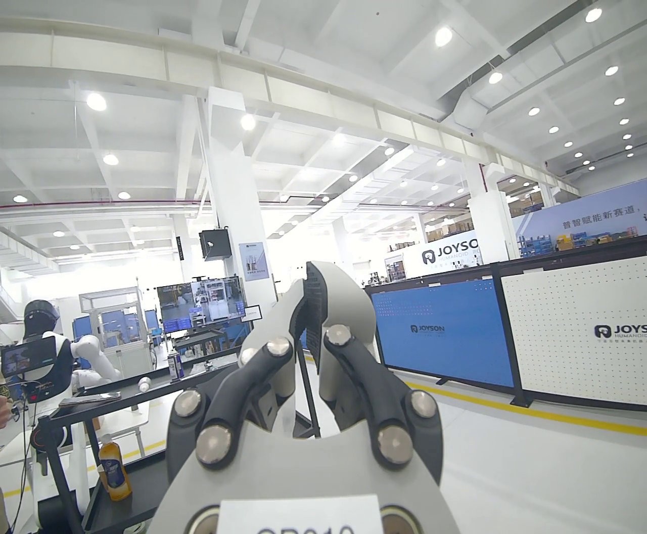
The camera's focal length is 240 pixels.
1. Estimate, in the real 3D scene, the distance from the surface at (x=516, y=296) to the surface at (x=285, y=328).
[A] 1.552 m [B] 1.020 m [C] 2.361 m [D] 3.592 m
[C] 2.361 m
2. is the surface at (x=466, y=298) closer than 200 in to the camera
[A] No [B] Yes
[B] Yes
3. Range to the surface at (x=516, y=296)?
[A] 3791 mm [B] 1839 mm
[B] 1839 mm
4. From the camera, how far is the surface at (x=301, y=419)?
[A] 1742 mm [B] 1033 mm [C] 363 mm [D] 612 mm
[B] 1033 mm
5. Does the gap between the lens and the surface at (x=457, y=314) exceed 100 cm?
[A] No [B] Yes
[B] Yes
